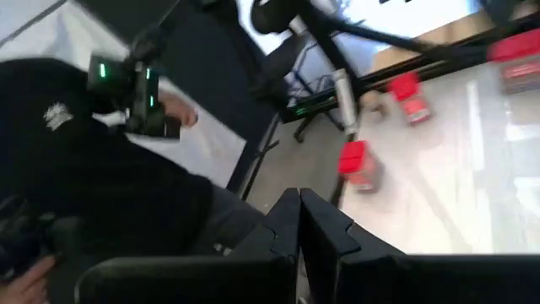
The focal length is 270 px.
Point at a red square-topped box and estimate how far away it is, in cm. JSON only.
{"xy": [359, 169], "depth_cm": 46.8}
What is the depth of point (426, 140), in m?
0.505
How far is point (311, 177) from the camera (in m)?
1.903
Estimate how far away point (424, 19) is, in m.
0.740
